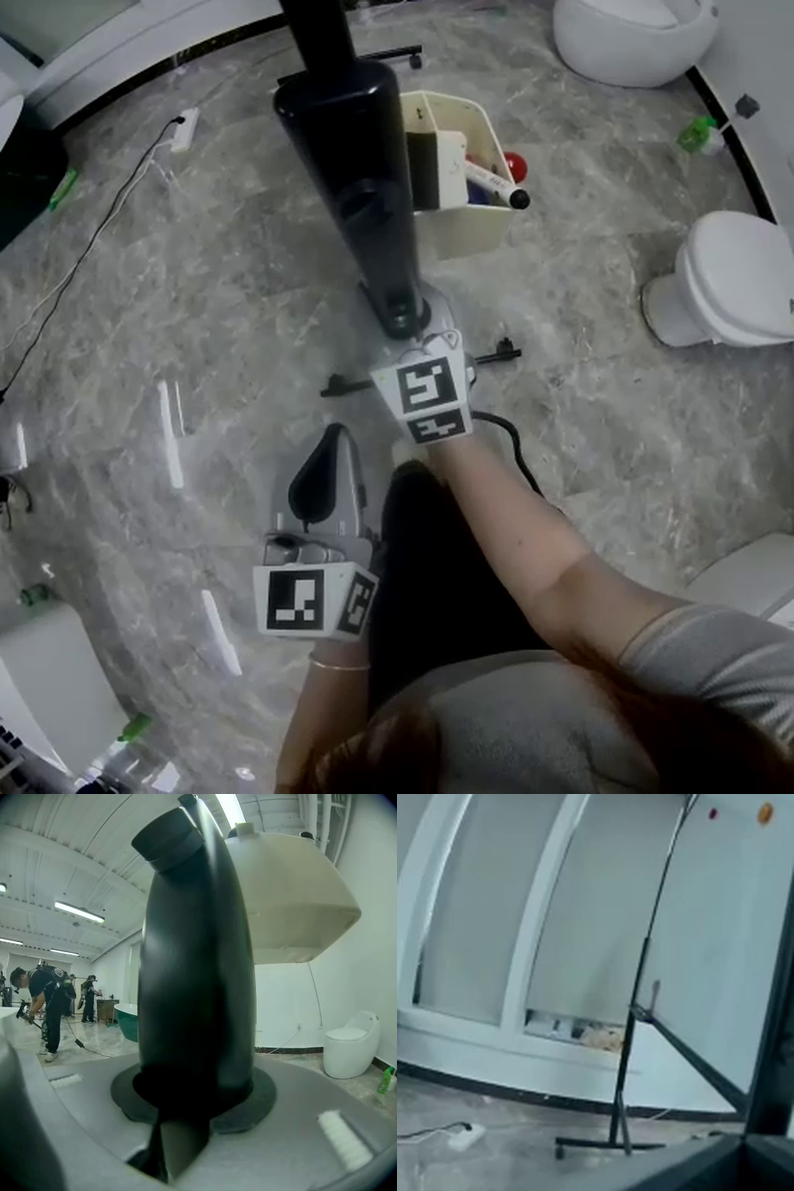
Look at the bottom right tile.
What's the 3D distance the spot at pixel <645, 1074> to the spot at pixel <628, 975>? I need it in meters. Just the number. 0.7
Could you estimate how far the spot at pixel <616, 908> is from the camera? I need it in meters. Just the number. 1.9
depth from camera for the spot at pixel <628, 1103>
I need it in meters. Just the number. 1.8
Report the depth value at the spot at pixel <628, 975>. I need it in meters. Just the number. 1.9
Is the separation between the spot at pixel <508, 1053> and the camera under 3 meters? Yes.
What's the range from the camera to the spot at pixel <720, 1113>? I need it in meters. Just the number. 1.8
